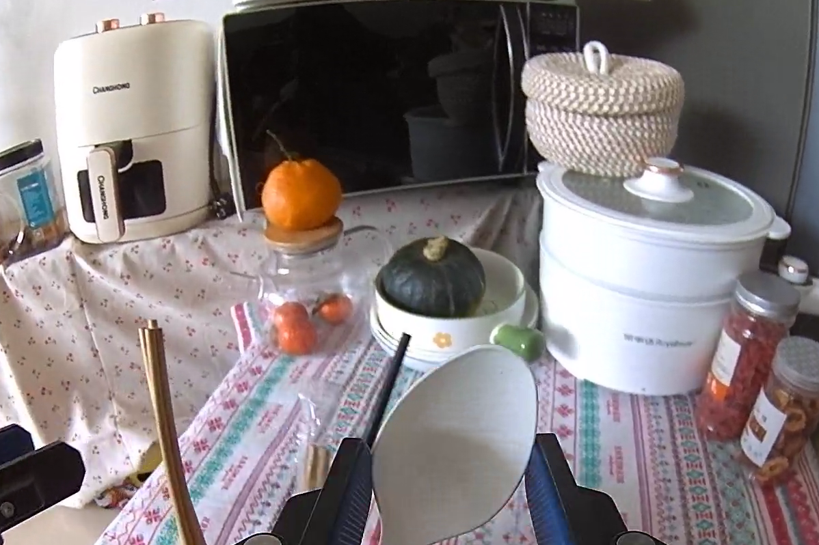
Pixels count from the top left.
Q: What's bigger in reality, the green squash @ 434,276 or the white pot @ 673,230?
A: the white pot
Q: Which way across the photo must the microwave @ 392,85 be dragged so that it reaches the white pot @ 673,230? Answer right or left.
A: right
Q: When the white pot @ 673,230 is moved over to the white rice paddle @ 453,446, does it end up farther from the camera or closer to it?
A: closer
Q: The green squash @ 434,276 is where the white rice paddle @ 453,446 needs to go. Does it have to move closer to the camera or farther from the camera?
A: farther
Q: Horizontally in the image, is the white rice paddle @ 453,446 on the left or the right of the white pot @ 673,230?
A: left
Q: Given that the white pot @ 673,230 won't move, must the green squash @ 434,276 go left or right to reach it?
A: right
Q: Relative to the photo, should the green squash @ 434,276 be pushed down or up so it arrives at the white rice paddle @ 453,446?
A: down
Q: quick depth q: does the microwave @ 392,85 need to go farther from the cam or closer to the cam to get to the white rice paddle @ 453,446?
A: closer
